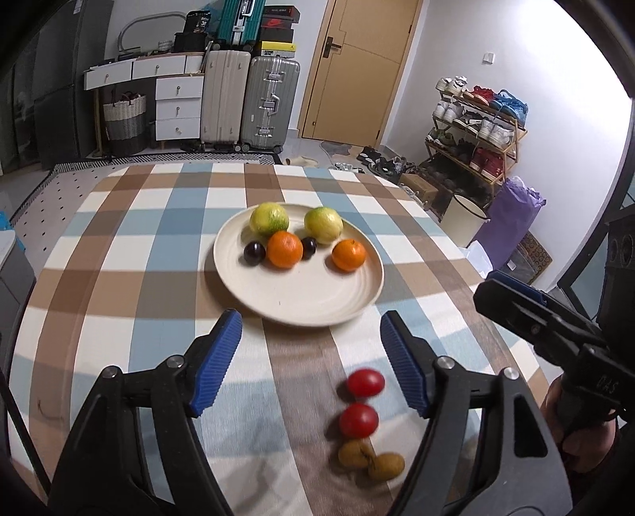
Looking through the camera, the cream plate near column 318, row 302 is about 0.30 m away.
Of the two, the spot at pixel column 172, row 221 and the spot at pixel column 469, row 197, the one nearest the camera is the spot at pixel column 172, row 221.
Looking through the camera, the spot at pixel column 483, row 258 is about 1.35 m away.
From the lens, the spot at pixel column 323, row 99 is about 2.57 m away.
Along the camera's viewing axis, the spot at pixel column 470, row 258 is 1.34 m out.
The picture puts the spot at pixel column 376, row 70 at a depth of 2.40 m.
